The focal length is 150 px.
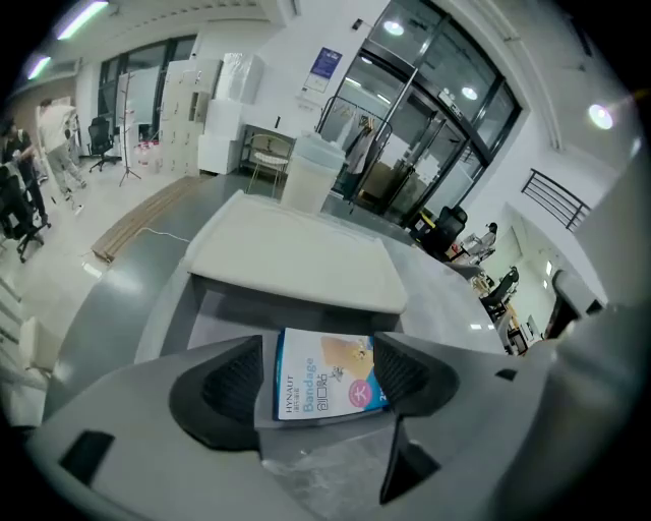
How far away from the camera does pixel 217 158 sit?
1592mm

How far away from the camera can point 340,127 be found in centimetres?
193.6

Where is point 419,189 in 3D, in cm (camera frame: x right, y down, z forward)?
(202.7, -148.8, 271.3)

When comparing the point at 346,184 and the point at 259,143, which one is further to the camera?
the point at 346,184

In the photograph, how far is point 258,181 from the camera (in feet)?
6.46

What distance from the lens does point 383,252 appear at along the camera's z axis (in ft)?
0.78

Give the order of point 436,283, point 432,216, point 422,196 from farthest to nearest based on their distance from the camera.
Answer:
point 432,216 → point 422,196 → point 436,283

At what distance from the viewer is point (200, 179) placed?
1.74m

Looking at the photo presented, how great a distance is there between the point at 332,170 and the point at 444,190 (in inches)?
153.12

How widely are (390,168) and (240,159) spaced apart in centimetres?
251.9

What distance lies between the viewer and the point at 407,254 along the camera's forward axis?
46.8 cm

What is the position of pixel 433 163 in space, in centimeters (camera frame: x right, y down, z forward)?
(217.8, -191.2, 230.2)

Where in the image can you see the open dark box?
(219, 329)

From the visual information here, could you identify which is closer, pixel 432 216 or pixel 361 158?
pixel 361 158

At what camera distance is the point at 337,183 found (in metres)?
2.69

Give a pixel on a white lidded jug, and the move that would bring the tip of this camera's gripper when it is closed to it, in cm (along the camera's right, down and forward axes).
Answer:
[310,174], offset (-2.6, -19.4, 12.0)

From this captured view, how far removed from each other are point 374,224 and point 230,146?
8.474 feet

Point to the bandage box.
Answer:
(328,375)

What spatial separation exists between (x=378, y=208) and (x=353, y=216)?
36.61 inches

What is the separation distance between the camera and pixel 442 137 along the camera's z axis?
6.350 ft
